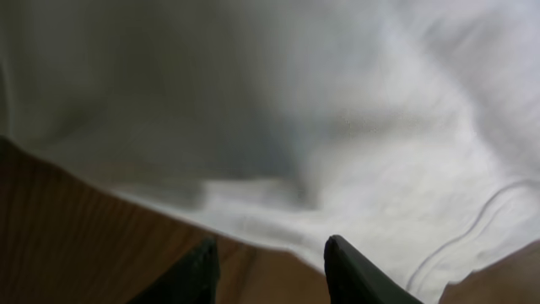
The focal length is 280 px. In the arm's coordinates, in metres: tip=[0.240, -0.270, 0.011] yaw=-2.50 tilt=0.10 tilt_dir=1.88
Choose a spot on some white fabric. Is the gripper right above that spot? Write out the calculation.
White fabric: pixel (357, 102)
Spot straight below the gripper: (271, 207)
Offset right in the picture ≈ 0.026 m
Offset up in the picture ≈ 0.047 m
Picture right, in the arm's axes = (cos(yaw), sin(yaw)) = (cos(-2.50), sin(-2.50)) = (-0.801, -0.598)
Picture up, in the arm's axes = (-sin(yaw), cos(yaw)) = (0.598, -0.801)
Move = offset right · picture right + offset up · picture up = 0.026 · (-0.801, -0.598) + 0.047 · (0.598, -0.801) = (0.007, -0.053) m
Target = tip + move = (0.240, -0.270) + (0.007, -0.053) = (0.247, -0.323) m
Distance to move = √(0.007² + (-0.053)²) = 0.053 m
Lined up (within 0.02 m)? 0.053 ≥ 0.02, so no
